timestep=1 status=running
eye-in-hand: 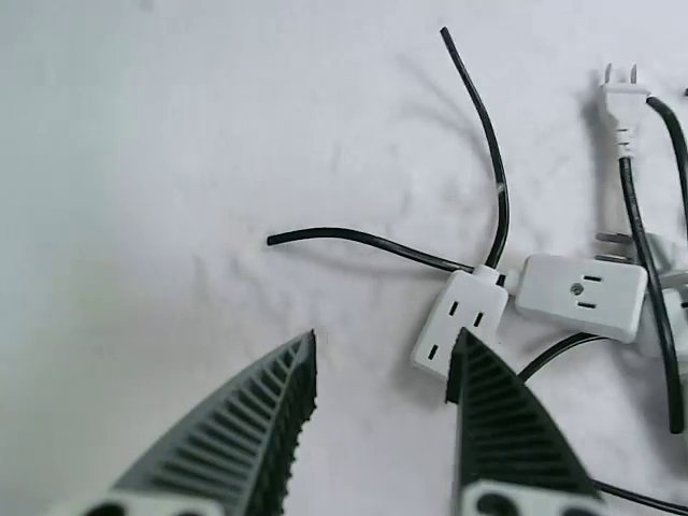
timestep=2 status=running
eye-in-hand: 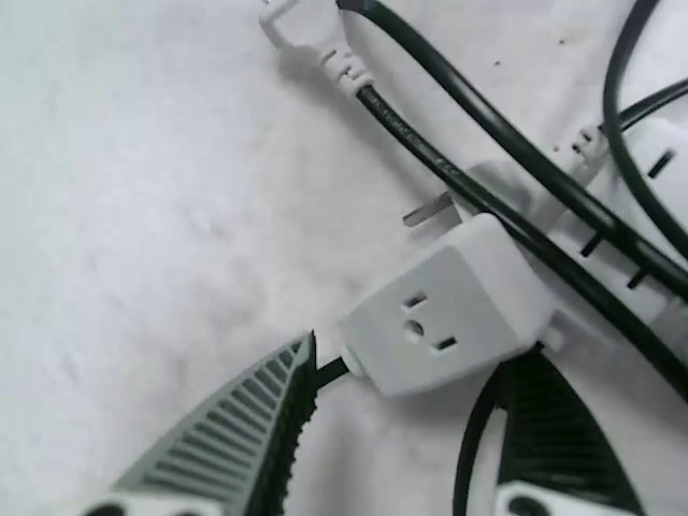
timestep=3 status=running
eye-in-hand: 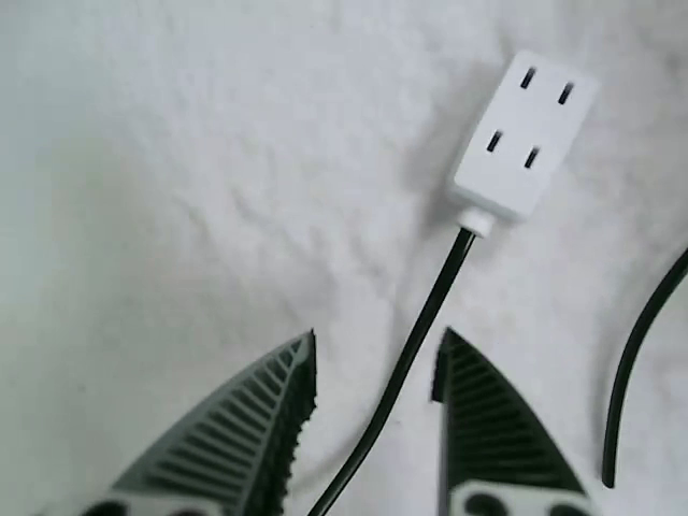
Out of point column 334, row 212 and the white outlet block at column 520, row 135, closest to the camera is the white outlet block at column 520, row 135.
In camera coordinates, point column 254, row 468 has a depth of 8.4 cm.
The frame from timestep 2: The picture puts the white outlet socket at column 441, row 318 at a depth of 11.8 cm.
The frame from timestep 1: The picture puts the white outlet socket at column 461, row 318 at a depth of 22.2 cm.
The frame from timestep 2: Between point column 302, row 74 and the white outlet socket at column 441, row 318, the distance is 9.2 cm.
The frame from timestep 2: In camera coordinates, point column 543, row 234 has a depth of 11.7 cm.
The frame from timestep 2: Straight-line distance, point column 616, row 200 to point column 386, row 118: 6.2 cm.
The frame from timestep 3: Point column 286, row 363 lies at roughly 11.3 cm from the camera.
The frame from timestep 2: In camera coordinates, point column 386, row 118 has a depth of 13.6 cm.
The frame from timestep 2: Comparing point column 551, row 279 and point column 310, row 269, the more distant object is point column 310, row 269.
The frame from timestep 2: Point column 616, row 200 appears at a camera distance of 11.9 cm.
